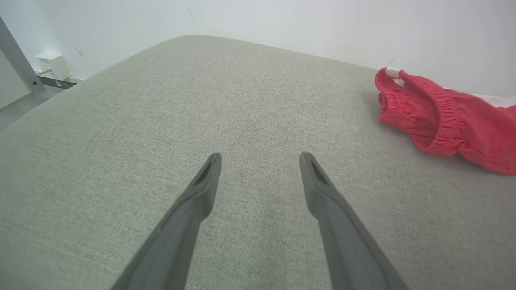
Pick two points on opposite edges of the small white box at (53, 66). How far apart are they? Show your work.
Actual size: about 10.6 cm
Opposite edges: (47, 53), (60, 79)
Size in the image = sqrt((60 - 47)^2 + (79 - 53)^2) = 29 px
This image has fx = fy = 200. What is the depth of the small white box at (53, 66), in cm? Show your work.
Distance from the camera = focal length * actual size / size in the image = 200 * 10.6 / 29 = 73.1 cm
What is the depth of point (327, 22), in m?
0.498
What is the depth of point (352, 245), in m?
0.061
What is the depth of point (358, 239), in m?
0.062
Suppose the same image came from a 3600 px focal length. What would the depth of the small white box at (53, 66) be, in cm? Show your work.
Distance from the camera = focal length * actual size / size in the image = 3600 * 10.6 / 29 = 1315.9 cm
